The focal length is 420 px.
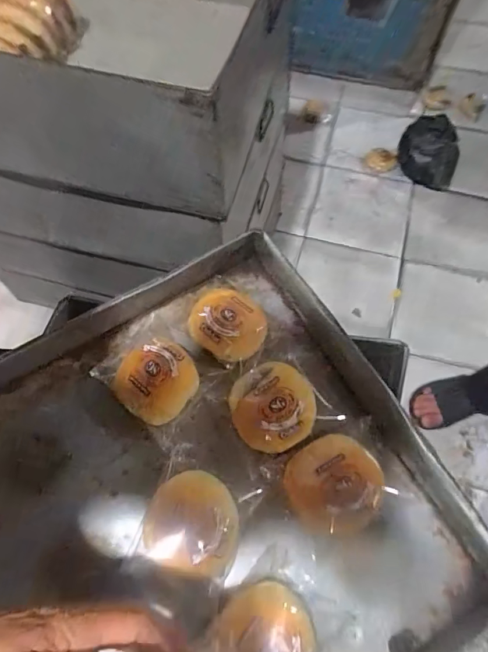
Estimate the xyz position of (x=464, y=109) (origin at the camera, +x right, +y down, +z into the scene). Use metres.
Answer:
(0.764, -0.748, 1.462)

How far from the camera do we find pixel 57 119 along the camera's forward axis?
0.56 metres

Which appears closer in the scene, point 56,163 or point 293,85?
point 56,163

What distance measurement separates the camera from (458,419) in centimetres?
108.5

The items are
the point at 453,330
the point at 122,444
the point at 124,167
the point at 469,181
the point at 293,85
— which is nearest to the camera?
the point at 122,444

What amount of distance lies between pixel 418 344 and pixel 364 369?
30.76 inches

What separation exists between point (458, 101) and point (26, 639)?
5.827ft

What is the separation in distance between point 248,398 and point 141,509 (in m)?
0.16

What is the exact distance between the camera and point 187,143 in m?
0.53

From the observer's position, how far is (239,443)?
1.543 feet

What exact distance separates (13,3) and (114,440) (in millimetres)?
755

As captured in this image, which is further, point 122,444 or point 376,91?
point 376,91

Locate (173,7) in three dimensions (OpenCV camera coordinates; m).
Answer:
(-0.136, -0.617, 0.818)

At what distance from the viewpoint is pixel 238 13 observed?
0.80m

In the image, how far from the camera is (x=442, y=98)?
4.836 feet

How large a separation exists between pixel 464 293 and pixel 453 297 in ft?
0.12

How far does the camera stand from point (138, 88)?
0.47 metres

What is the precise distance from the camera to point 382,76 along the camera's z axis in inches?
57.02

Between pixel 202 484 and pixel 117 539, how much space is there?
10.6 centimetres

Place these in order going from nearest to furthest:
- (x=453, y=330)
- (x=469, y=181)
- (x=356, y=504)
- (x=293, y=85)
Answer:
(x=356, y=504) → (x=453, y=330) → (x=469, y=181) → (x=293, y=85)

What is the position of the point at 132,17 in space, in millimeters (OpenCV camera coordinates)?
(-222, -611, 838)

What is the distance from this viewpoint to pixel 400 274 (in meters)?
1.25

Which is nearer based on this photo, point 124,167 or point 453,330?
point 124,167
